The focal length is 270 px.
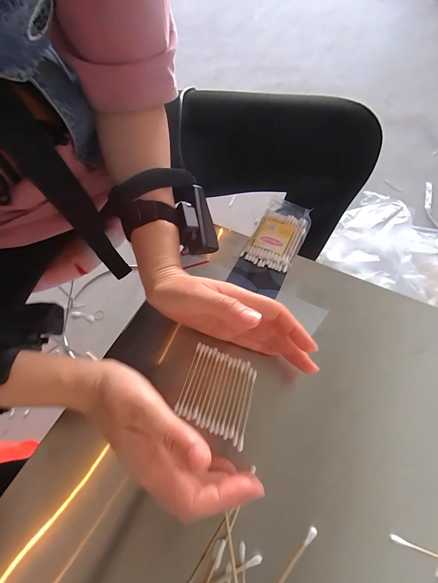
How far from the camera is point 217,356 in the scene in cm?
28.2

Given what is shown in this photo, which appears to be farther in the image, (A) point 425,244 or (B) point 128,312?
(B) point 128,312

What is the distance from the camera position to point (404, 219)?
64.5 cm

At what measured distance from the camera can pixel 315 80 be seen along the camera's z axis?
197.2 cm

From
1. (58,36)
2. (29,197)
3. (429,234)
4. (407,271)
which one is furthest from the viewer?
(429,234)

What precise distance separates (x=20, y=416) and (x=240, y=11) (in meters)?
2.73

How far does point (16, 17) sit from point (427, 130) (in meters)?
1.67

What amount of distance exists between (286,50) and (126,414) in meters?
2.66

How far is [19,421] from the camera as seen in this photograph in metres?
0.71

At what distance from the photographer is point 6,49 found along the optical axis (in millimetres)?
193

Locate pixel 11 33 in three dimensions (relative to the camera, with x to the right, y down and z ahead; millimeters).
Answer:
(-141, -176, 187)

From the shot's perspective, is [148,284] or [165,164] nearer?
[148,284]

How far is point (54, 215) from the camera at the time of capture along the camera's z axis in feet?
1.01

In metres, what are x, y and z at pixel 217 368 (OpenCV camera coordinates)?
(-0.002, 0.078, 0.277)

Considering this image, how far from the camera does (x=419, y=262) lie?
704mm

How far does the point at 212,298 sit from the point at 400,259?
1.847ft

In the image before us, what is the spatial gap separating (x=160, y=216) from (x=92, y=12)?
16.0cm

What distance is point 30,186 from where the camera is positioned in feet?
0.92

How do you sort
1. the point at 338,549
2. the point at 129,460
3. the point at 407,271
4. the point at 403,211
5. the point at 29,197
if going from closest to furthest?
the point at 129,460 → the point at 29,197 → the point at 338,549 → the point at 407,271 → the point at 403,211

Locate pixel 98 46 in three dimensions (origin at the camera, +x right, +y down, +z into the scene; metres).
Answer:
(-0.102, -0.209, 0.233)

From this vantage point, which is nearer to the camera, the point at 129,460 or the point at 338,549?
the point at 129,460

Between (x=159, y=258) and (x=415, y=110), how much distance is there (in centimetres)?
198.6

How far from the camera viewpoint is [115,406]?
0.606 ft
